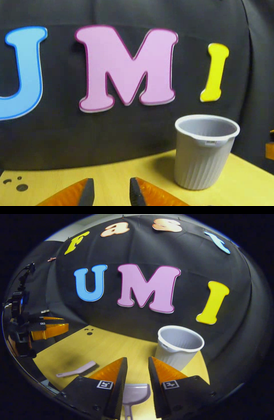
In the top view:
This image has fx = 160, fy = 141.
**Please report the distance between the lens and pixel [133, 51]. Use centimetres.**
48.0 cm

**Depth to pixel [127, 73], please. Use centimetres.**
49.5 cm

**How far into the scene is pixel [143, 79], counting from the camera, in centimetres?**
52.7 cm

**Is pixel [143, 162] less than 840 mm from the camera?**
Yep

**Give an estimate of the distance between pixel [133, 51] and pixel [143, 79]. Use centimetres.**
11.2 cm

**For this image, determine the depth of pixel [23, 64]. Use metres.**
0.355 m

